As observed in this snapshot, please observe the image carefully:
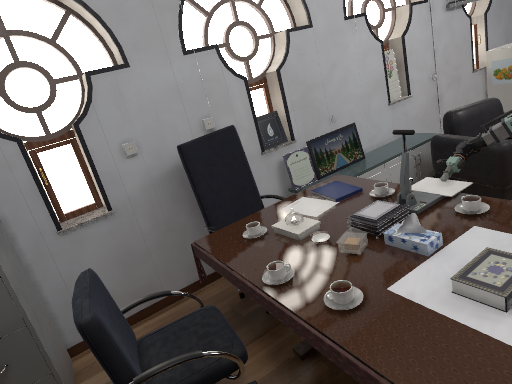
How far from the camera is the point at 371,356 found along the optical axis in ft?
3.42

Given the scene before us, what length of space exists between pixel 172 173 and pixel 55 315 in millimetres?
1285

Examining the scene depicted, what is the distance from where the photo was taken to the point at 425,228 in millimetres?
1630

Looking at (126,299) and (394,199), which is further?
(126,299)

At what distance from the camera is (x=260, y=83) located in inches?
130.75

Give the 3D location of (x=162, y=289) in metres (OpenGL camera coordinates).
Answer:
(-0.749, -0.781, -2.927)

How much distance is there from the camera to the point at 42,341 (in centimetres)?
196.9

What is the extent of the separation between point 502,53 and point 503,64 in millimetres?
134

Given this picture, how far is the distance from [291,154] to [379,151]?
1.10 m

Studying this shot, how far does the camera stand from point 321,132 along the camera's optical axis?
3534mm

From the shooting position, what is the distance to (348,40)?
3538mm

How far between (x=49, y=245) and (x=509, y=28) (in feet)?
19.75

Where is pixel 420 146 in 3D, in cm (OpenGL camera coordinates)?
(169.0, 46.8, -375.5)

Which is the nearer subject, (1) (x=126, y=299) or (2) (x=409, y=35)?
(1) (x=126, y=299)

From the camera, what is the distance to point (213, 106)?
2.92 metres

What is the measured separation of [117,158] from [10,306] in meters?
1.15

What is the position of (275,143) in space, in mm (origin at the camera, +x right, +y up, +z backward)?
(177, 440, -3315)

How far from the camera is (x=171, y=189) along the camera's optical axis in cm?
284.3

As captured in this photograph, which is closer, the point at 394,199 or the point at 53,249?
the point at 394,199

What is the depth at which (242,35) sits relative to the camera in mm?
3770

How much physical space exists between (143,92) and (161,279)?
1.44 meters

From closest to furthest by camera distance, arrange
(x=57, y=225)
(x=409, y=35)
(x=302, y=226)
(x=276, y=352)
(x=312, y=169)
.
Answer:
(x=302, y=226) < (x=276, y=352) < (x=57, y=225) < (x=312, y=169) < (x=409, y=35)

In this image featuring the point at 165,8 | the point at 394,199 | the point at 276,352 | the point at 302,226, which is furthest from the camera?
the point at 165,8
